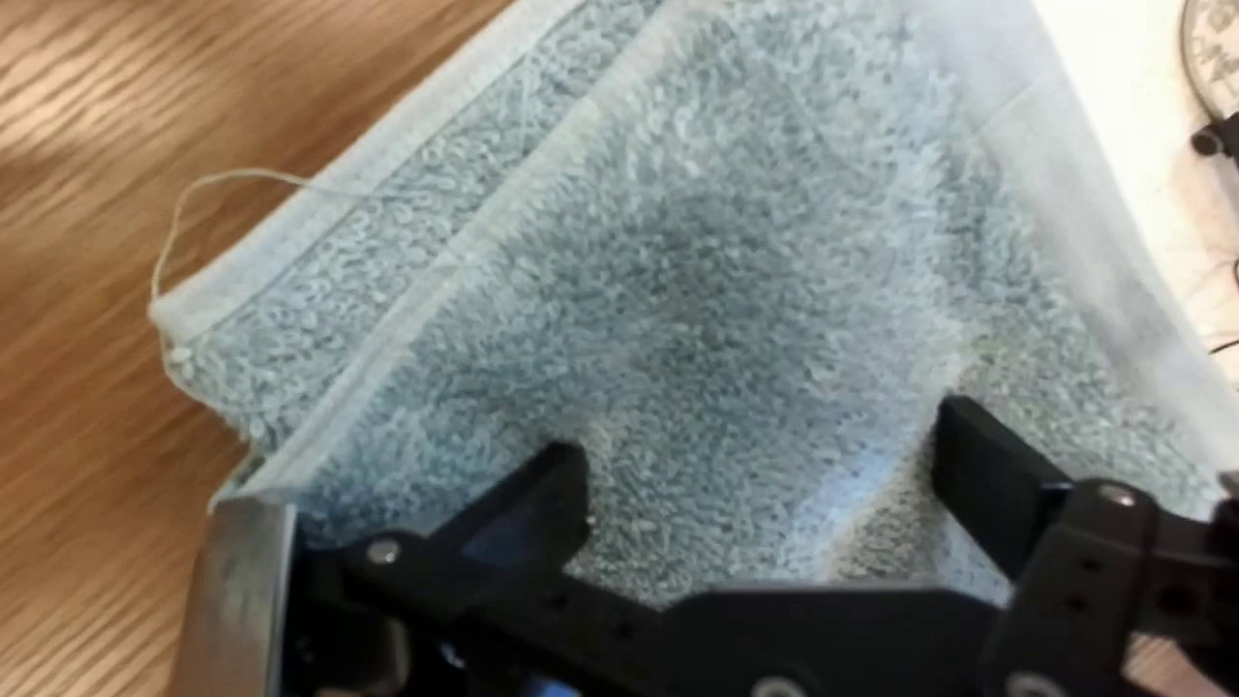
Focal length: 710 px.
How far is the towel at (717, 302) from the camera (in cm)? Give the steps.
True span ≈ 21.7 cm
Opposite edges: (155, 302), (1172, 302)
Apparent span = 1172 - 155 = 1017 px
Distance = focal length · true span / apparent span = 710 · 21.7 / 1017 = 15.1 cm
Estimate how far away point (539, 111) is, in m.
0.137
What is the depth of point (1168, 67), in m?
0.167
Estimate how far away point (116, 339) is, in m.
0.128
